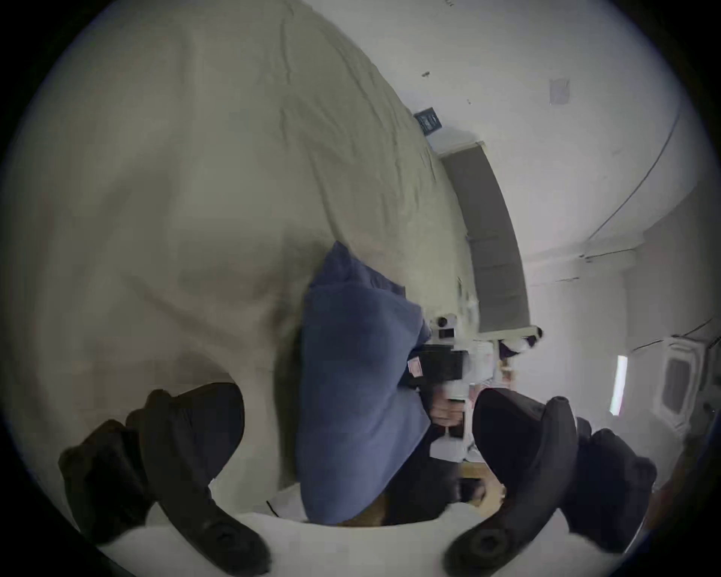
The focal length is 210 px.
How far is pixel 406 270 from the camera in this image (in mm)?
288

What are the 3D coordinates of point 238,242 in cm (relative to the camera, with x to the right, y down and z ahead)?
(-6.3, -2.4, 9.6)

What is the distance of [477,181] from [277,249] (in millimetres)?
1281

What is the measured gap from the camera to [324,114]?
175mm

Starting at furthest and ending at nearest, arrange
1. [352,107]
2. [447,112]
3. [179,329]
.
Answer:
1. [447,112]
2. [352,107]
3. [179,329]

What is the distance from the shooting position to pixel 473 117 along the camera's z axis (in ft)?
2.813

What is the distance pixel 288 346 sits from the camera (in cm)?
11.1

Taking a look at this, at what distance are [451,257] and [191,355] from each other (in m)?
0.672

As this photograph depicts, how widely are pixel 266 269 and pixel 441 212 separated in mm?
635

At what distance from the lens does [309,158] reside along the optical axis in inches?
5.90

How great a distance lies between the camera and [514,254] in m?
0.874

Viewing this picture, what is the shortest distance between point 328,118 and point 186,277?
211 millimetres

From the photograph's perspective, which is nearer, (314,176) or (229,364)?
(229,364)

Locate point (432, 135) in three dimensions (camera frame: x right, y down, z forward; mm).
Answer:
(431, -942, 1031)

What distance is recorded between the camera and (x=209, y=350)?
0.247 feet

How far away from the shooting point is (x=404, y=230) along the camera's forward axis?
304 mm

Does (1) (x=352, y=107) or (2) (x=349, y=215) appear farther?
(1) (x=352, y=107)

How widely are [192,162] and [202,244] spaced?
0.152 feet

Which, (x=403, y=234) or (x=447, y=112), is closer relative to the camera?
(x=403, y=234)

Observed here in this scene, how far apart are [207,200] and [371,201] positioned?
18.1 centimetres

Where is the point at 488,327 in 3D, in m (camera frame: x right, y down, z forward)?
(0.623, 0.185, 0.913)

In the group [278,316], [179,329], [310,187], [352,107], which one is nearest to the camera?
[179,329]

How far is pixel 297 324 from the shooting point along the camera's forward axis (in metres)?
0.120
